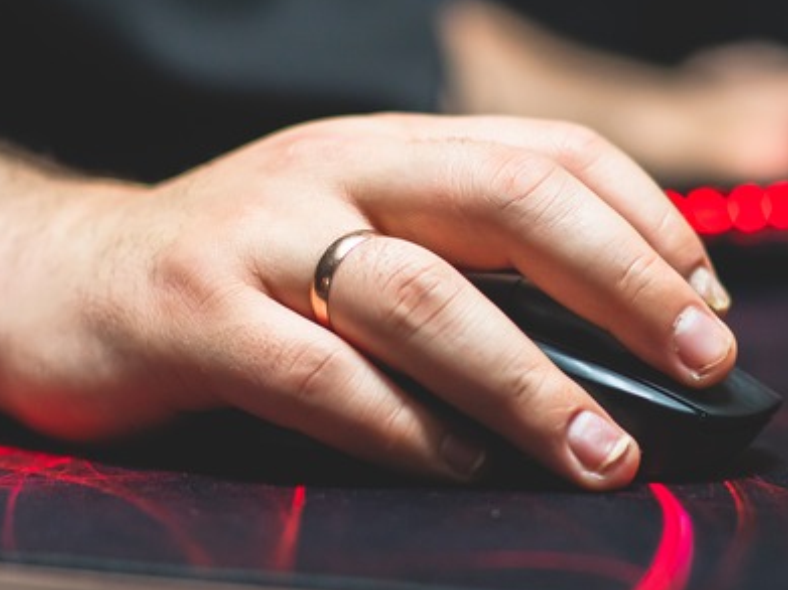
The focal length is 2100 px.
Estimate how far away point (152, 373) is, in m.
0.51
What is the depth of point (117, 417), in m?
0.52
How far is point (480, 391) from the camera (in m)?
0.48
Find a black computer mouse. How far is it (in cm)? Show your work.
Pixel: (639, 389)
Edge pixels: (470, 276), (740, 450)
Size in pixels = √((740 - 470)² + (450 - 276)²) = 321 px
True size ≈ 7.5 cm
Distance = focal length · true size / size in pixels = 2100 · 7.5 / 321 = 49.1 cm
